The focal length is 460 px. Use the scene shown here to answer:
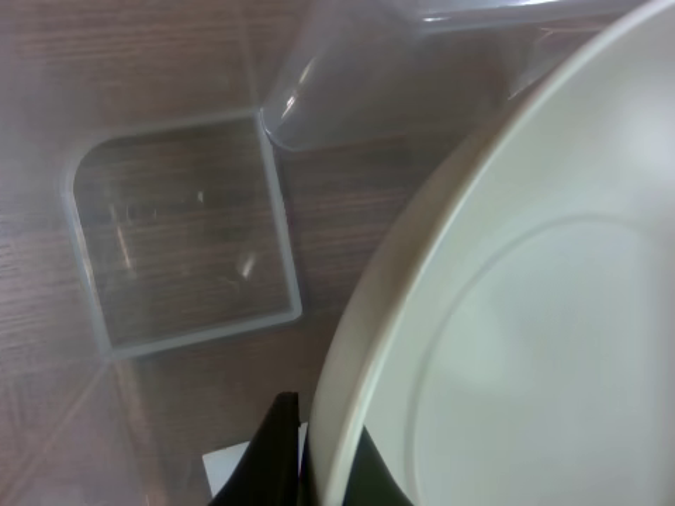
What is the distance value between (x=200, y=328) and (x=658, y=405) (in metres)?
0.159

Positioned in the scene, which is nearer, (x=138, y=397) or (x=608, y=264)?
(x=608, y=264)

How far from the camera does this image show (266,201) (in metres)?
0.165

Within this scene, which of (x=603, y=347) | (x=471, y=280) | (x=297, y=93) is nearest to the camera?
(x=471, y=280)

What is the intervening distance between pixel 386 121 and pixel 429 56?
30 mm

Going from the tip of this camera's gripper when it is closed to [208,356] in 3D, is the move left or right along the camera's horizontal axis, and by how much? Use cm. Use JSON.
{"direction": "left", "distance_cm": 4.2}

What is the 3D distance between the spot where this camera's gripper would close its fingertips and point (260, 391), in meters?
0.083

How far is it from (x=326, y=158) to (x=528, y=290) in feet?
0.273

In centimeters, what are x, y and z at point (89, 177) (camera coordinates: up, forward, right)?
(2.6, 15.2, -8.5)

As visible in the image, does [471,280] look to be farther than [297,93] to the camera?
No

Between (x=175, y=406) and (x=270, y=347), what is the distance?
41 millimetres

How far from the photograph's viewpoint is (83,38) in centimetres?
14.9

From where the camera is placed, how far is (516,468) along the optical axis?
140 millimetres

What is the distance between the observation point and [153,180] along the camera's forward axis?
0.156m

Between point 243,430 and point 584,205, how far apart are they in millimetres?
138

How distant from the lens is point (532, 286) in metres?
0.129

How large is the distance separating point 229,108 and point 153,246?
5.6cm

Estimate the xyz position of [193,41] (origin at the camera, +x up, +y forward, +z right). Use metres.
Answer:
(0.074, 0.156, -0.050)

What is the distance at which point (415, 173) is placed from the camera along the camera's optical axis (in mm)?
178

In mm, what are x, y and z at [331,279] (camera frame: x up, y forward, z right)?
(-10, 173, -3)

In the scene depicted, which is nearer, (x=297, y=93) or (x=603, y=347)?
(x=603, y=347)

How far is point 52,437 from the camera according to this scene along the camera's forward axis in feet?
0.515

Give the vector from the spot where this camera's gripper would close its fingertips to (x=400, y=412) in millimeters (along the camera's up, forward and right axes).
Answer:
(-8, 26, 22)

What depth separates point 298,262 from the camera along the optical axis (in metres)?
0.170

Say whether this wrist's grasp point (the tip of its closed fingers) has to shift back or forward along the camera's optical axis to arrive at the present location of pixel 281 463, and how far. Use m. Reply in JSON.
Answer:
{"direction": "back", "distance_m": 0.030}

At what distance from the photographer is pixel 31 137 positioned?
0.148m

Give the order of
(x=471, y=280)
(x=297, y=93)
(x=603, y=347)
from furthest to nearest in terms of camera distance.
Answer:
(x=297, y=93), (x=603, y=347), (x=471, y=280)
